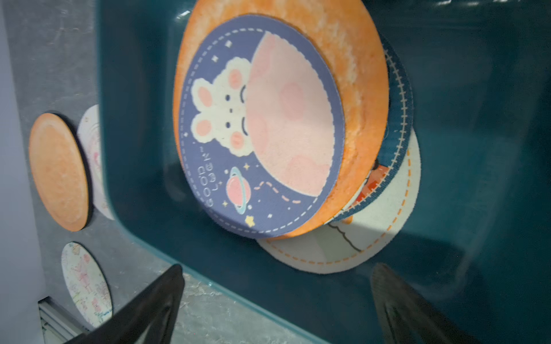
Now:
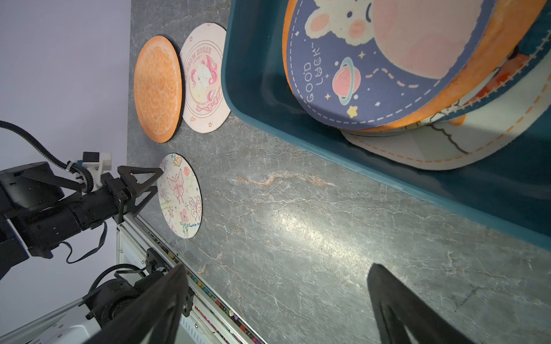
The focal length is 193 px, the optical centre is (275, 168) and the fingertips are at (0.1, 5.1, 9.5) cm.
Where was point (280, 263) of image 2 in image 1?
out of view
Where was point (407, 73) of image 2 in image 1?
[289, 189]
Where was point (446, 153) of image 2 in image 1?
[343, 252]
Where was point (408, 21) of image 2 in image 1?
[279, 139]
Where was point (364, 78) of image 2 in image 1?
[253, 190]
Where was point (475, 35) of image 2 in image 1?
[336, 160]
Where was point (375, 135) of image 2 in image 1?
[278, 239]
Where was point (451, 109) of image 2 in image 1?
[338, 213]
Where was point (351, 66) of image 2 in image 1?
[239, 177]
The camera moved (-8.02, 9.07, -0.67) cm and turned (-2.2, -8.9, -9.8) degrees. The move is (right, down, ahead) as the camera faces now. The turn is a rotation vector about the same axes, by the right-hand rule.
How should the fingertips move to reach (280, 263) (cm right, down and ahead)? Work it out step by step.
Match in image 1: out of view, so can't triangulate
Depth by eye ≈ 30.2 cm
Right of the camera ≈ 0.8 cm
Down from the camera ≈ 13.8 cm
Offset = (right, down, depth) - fingertips = (0.8, 13.8, 30.2) - (0.1, 5.1, 9.5) = (0.7, 8.7, 20.7) cm
Would the fingertips close on that exact spot? no
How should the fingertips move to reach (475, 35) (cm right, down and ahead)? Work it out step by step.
Match in image 1: (336, 160)
Lens distortion: small
Without the rotation = (336, 160) rotated by (2.2, 8.9, 9.8) degrees = (372, 166)
Shift in y = 166 - 35 = 131 px
Pixels from centre = 166 - 168 = -2 px
Depth = (focal length * move down - pixels from centre * move ahead) / shift = (193 * 9.07 - (-2) * (-0.67)) / 131 = (1750.51 - 1.34) / 131 = 1749.17 / 131 = 13.4 cm
Right of the camera ≈ 14.0 cm
Down from the camera ≈ -8.7 cm
Offset = (right, down, depth) - fingertips = (14.0, -8.7, 13.4) - (0.1, 5.1, 9.5) = (13.9, -13.8, 3.9) cm
Would the fingertips close on that exact spot? no
